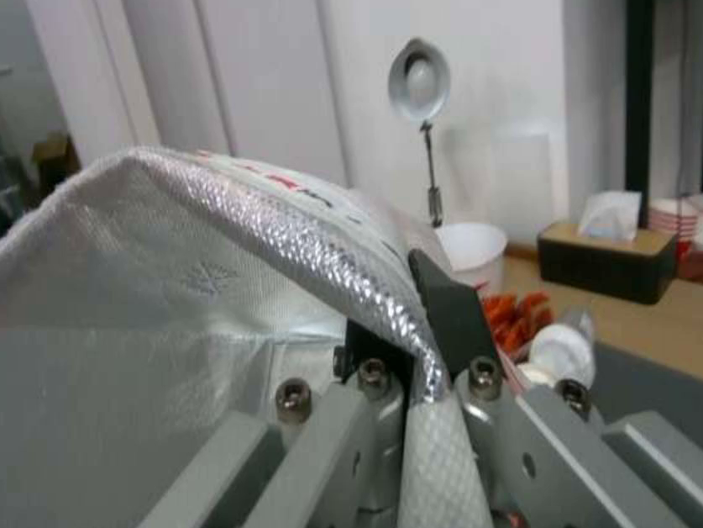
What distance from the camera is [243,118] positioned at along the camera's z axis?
1349mm

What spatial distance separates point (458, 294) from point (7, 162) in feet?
14.515

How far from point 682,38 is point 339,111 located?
105.2cm

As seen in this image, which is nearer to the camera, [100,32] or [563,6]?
[563,6]

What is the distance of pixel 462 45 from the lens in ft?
3.286

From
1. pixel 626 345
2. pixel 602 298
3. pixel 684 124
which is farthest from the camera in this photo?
pixel 684 124

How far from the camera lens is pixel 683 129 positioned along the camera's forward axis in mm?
1104

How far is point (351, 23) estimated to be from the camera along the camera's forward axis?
1.335m

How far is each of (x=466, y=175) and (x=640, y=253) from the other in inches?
19.19

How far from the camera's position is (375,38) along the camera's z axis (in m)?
1.257

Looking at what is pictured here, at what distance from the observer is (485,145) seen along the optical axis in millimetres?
1024

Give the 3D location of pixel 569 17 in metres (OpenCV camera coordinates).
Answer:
(0.443, -0.376, 0.796)

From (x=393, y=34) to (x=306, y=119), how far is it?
1.369ft

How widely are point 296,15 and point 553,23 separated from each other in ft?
2.910

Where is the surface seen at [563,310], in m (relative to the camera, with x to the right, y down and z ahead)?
(0.408, 0.068, 0.761)

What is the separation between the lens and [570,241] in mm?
795

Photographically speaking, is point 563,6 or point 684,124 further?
point 684,124

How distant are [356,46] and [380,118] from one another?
196 millimetres

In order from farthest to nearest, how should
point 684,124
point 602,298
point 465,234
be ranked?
point 684,124
point 465,234
point 602,298

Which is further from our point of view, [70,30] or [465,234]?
[70,30]

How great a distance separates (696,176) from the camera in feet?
3.879

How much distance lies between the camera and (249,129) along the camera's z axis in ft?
4.477

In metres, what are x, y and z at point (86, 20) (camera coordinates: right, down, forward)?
(-0.672, -0.465, 1.056)
